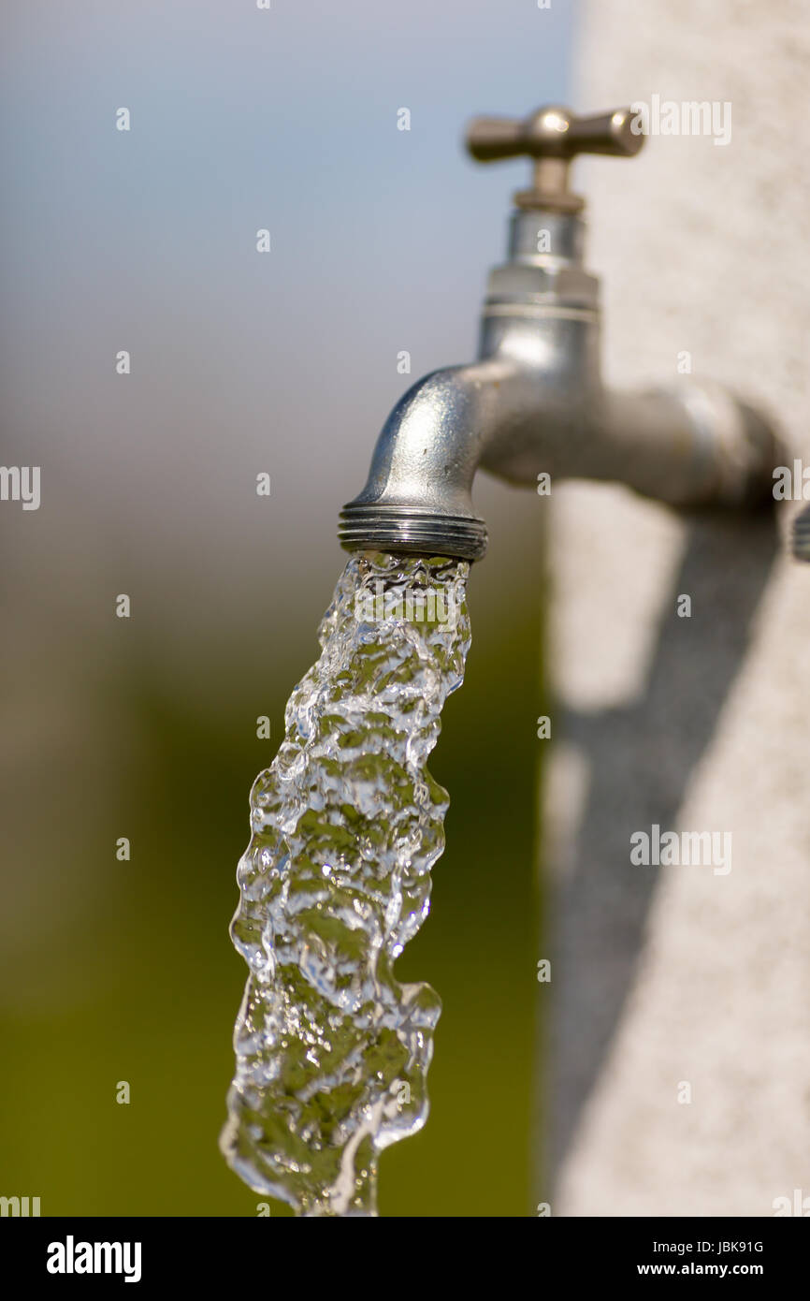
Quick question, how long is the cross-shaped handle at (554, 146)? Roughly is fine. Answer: 32 millimetres
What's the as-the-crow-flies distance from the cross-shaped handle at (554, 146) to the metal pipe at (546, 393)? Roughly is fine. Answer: 47 millimetres
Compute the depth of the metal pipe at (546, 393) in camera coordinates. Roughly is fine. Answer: 377 millimetres
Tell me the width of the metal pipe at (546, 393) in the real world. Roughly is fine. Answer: 84 millimetres
